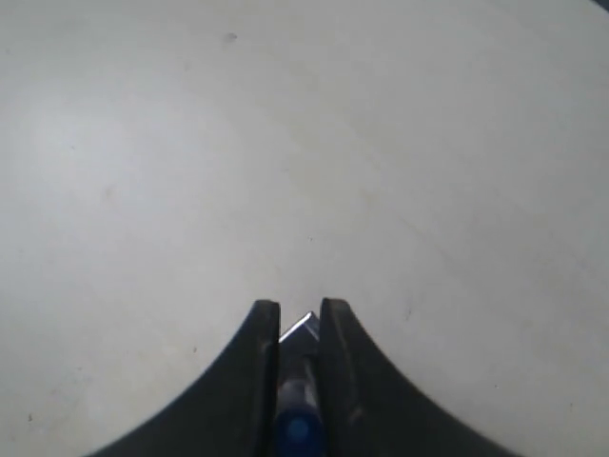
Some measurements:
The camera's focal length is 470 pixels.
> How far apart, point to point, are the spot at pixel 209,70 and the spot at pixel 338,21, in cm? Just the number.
8.4
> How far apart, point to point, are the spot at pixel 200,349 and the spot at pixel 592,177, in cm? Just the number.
22.5
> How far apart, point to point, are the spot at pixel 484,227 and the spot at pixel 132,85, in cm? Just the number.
21.3
